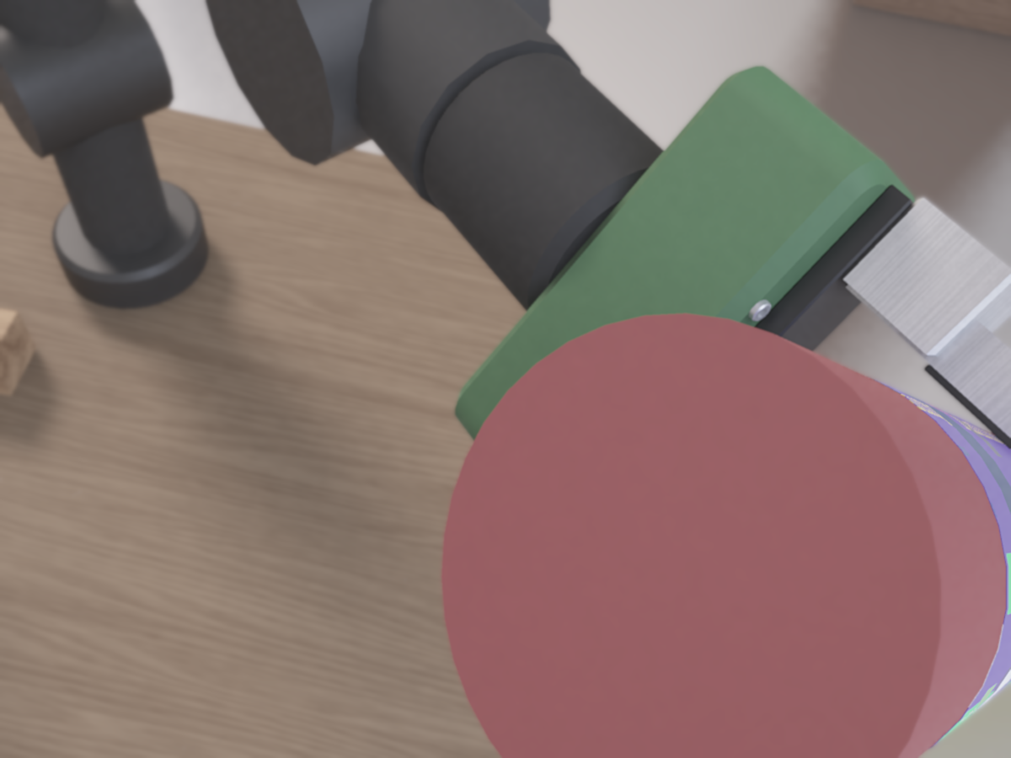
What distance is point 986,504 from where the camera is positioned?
12.9 cm

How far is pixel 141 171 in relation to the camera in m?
0.618

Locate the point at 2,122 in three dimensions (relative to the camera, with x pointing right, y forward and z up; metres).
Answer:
(-0.379, 0.768, 0.194)

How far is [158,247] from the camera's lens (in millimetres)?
663

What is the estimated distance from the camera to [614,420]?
11.9 cm

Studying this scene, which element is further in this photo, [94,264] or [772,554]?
[94,264]

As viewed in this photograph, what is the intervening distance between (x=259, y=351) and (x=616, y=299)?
47.4 cm

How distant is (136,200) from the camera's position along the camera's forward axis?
2.063 ft

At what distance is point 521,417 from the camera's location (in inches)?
4.96

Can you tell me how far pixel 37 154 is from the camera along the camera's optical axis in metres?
0.573

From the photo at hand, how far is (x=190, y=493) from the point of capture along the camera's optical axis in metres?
0.602

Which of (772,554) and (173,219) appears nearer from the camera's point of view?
(772,554)

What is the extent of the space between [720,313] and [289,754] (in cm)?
40.2

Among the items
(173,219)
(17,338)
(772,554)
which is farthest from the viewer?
(173,219)

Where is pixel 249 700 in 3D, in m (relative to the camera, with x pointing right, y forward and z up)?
(-0.134, 0.535, -0.169)

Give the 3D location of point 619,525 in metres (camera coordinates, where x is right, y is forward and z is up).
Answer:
(0.013, 0.117, -0.017)

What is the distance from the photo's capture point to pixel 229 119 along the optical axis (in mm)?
1894

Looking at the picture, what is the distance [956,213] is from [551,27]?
0.888m

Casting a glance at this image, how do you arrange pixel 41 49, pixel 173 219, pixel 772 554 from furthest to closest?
pixel 173 219, pixel 41 49, pixel 772 554

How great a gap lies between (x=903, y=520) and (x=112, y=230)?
619mm

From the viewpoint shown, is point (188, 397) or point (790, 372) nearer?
point (790, 372)

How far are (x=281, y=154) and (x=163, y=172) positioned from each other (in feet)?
0.285

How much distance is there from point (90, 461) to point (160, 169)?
0.249 metres
